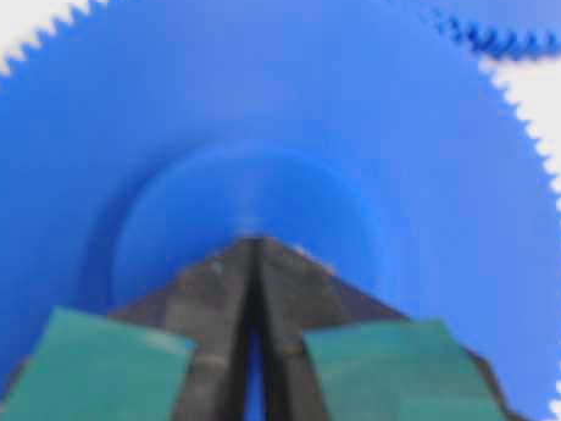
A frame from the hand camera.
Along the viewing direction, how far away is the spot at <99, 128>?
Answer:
16.3cm
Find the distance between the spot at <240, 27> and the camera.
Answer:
16.7cm
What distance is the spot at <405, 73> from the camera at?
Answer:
16.9cm
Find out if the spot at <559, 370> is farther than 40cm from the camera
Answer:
No
